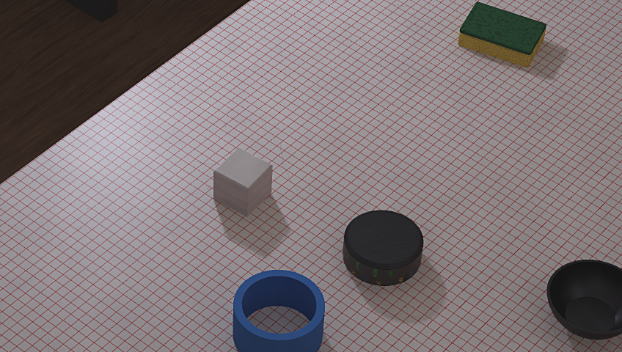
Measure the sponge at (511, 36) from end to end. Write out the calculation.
True size ≈ 9.5 cm
Opposite edges: (464, 21), (539, 46)
Apparent size = √((539 - 464)² + (46 - 21)²) = 79 px
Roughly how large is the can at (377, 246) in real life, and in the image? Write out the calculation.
True size ≈ 8.4 cm
Opposite edges: (343, 243), (421, 252)
Apparent size = √((421 - 343)² + (252 - 243)²) = 79 px
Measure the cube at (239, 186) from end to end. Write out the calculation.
True size ≈ 6.3 cm
Opposite edges: (229, 207), (256, 157)
Apparent size = √((256 - 229)² + (207 - 157)²) = 57 px
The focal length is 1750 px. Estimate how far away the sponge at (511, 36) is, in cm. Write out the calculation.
Distance from the camera = focal length · true size / apparent size = 1750 · 9.5 / 79 = 210.4 cm
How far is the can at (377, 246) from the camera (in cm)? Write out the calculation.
Distance from the camera = focal length · true size / apparent size = 1750 · 8.4 / 79 = 186.1 cm
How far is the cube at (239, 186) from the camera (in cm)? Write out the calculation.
Distance from the camera = focal length · true size / apparent size = 1750 · 6.3 / 57 = 193.4 cm
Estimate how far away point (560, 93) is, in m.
2.084
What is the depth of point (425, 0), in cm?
219.2
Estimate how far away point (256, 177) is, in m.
1.900
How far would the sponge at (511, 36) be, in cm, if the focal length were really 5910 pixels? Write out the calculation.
Distance from the camera = focal length · true size / apparent size = 5910 · 9.5 / 79 = 710.7 cm
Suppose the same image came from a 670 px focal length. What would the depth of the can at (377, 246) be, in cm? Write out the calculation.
Distance from the camera = focal length · true size / apparent size = 670 · 8.4 / 79 = 71.2 cm
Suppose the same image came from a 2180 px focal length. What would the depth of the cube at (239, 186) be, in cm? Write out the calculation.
Distance from the camera = focal length · true size / apparent size = 2180 · 6.3 / 57 = 240.9 cm
